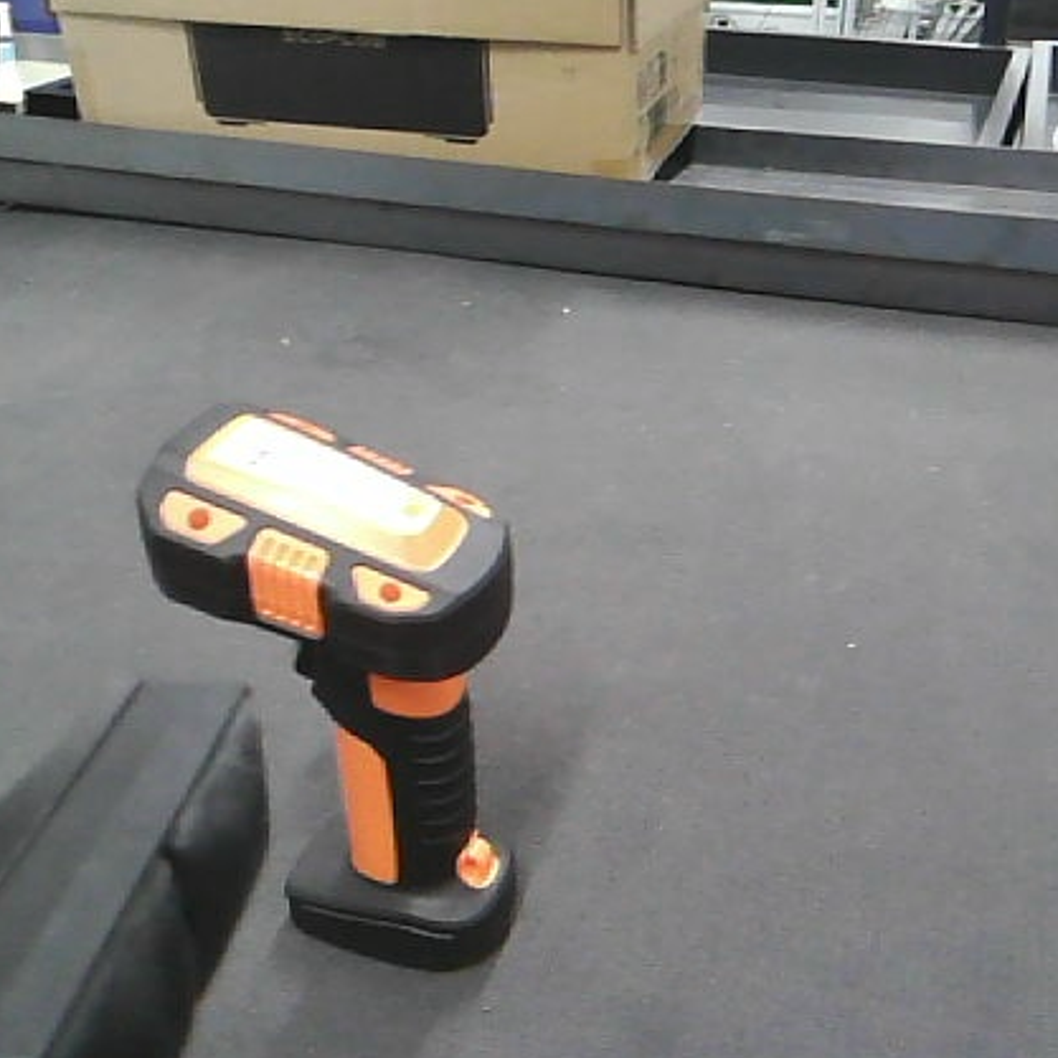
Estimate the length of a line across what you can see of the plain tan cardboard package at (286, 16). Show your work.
True size ≈ 49.1 cm
Opposite edges: (62, 16), (701, 16)
Size in the image = 701 - 62 = 639 px
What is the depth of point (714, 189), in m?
0.87
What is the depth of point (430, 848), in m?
0.41
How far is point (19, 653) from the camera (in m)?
0.56
